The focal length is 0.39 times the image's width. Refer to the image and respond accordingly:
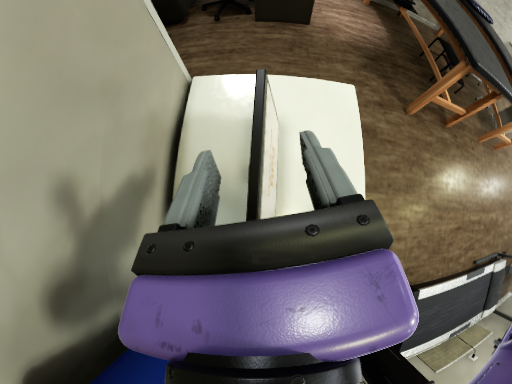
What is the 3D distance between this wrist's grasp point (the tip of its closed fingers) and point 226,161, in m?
0.277

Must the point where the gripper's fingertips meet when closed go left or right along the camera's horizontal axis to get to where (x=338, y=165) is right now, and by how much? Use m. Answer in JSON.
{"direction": "right", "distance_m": 0.042}

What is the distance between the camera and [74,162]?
0.527 ft

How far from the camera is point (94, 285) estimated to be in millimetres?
184

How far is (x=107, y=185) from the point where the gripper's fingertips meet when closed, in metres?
0.224

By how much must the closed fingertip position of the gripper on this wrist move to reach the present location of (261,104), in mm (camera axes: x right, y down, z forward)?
(6, -85, 89)

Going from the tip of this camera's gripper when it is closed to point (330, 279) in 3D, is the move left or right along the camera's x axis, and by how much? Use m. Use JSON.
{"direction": "right", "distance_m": 0.018}

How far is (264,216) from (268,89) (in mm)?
187

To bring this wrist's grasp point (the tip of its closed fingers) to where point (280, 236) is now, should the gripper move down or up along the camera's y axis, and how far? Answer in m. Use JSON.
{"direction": "down", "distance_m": 0.042}

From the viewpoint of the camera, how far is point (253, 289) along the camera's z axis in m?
0.050

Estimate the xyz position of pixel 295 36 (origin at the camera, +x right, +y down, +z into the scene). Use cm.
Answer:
(33.6, -132.2, 130.6)

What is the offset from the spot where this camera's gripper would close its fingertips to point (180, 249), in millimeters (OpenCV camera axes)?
(-29, 49, -85)

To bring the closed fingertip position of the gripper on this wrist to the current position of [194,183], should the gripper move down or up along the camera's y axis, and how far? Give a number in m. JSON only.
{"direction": "down", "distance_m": 0.023}

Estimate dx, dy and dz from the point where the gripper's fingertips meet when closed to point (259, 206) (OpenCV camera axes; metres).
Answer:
(0.003, 0.045, 0.081)

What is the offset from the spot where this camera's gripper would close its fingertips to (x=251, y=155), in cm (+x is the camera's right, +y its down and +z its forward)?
(-0.7, -1.6, 8.4)

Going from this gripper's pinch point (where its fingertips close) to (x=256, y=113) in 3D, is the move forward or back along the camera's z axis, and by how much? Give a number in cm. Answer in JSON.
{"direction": "forward", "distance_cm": 8.9}

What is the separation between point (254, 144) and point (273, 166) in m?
0.112

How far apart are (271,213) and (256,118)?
0.164m

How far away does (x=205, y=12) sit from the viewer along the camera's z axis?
54.90 inches

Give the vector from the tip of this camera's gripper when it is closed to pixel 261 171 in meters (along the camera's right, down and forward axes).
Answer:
(0.005, 0.003, 0.086)
